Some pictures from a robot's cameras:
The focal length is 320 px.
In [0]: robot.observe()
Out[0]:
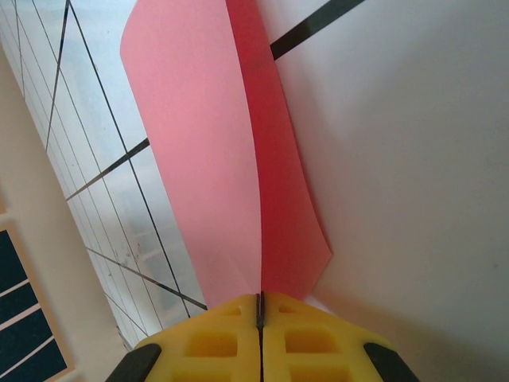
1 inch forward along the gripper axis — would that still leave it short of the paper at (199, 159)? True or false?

True.

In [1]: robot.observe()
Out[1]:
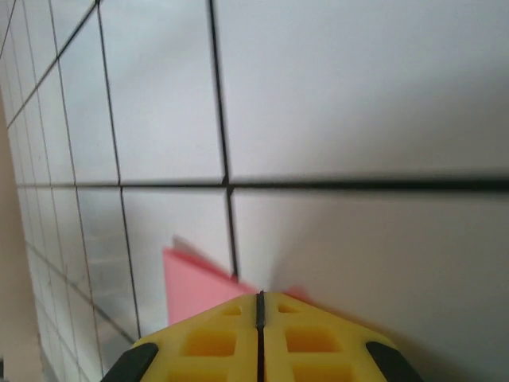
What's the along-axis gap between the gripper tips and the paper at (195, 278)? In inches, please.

1.1 inches.

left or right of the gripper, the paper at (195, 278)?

Left.

